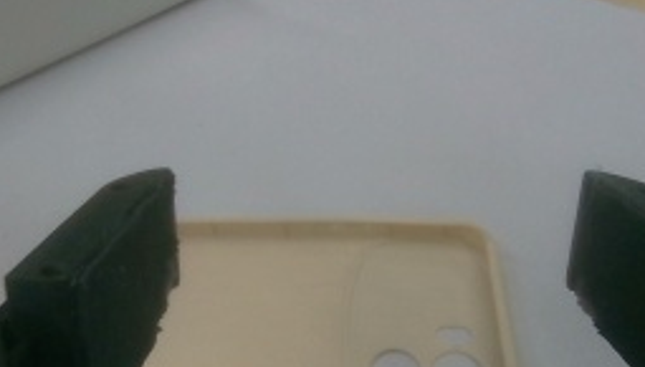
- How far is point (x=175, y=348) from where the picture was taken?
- 204 mm
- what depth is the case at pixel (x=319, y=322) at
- 206 mm
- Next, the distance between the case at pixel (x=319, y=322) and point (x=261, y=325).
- 22 mm
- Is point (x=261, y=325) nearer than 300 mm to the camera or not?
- yes
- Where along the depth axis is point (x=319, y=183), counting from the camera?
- 258 mm
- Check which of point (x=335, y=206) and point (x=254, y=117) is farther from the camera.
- point (x=254, y=117)
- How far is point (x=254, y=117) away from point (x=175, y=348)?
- 136 mm
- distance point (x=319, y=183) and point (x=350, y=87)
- 77 mm
